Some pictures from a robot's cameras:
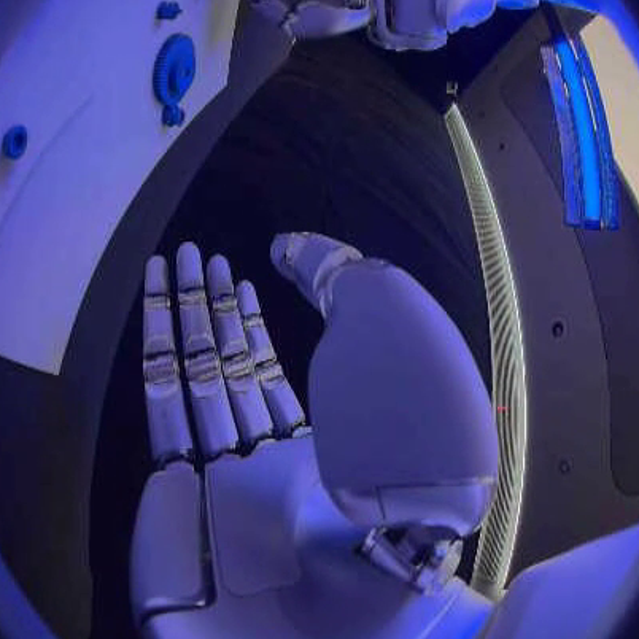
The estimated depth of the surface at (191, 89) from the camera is 6.8 in.
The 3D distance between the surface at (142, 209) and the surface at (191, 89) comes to 5.2 in.
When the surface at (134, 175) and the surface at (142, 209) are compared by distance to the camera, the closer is the surface at (134, 175).
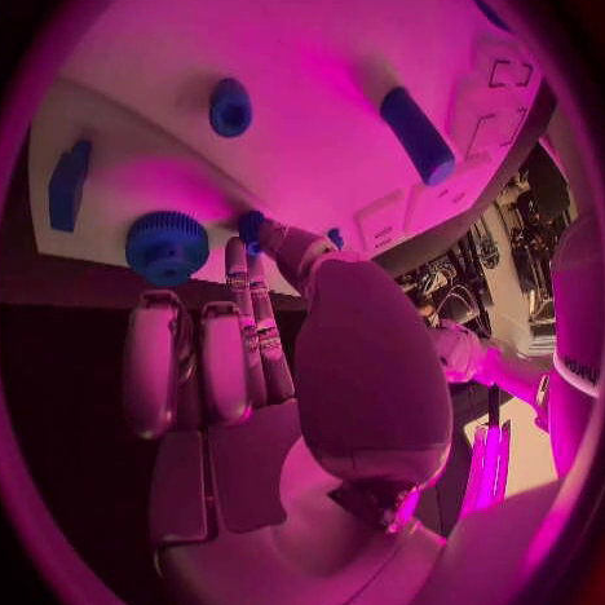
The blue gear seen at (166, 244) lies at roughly 3.5 in from the camera.
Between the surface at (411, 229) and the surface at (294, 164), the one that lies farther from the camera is the surface at (411, 229).
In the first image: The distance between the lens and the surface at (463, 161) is 57.2 in.
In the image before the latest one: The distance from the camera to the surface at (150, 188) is 7.6 in.
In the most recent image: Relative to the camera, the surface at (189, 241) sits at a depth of 3.9 in.
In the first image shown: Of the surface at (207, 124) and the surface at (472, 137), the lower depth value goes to the surface at (207, 124).
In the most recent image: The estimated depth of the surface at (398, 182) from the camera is 5.1 in.
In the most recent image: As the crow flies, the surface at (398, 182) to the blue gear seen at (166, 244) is 7.4 in.
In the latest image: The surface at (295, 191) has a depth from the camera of 4.3 in.
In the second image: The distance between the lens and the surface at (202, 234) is 4.2 in.
